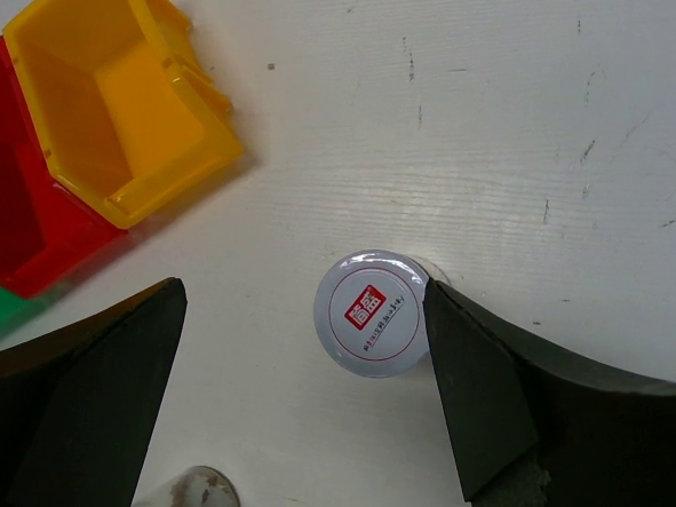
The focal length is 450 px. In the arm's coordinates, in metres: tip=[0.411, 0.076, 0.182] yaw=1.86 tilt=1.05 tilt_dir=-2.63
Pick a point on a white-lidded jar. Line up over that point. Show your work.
White-lidded jar: at (370, 298)
Going straight down, the gripper lands at: (363, 291)
Error right in the image ≈ 0.003 m
Error up in the image ≈ -0.003 m
Image right, in the arm's axes = (cos(yaw), sin(yaw)) = (cos(1.86), sin(1.86)) = (-0.285, 0.958)
Image up, in the arm's axes = (-sin(yaw), cos(yaw)) = (-0.958, -0.285)
Move = error right · image right + error up · image up = 0.003 · (-0.285, 0.958) + (-0.003) · (-0.958, -0.285) = (0.002, 0.004) m
New position = tip + move = (0.411, 0.076) + (0.002, 0.004) = (0.413, 0.080) m
Distance to move = √(0.002² + 0.004²) = 0.004 m
Lined up already (within 0.02 m)? 0.004 < 0.02, so yes
